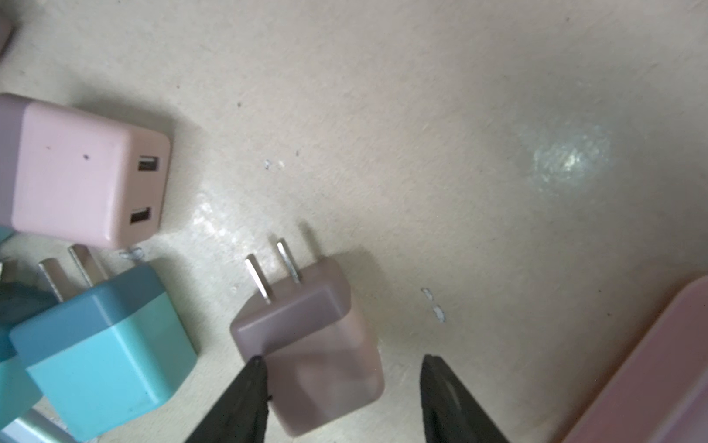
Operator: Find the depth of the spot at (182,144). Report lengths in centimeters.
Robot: about 11.5 cm
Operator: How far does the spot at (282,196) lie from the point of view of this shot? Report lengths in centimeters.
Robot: about 11.9 cm
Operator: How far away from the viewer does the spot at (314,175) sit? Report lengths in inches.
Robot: about 4.7 in
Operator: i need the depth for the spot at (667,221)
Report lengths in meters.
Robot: about 0.125 m
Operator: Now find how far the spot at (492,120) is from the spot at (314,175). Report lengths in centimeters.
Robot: about 7.4 cm
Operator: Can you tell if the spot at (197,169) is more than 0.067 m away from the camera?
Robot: yes
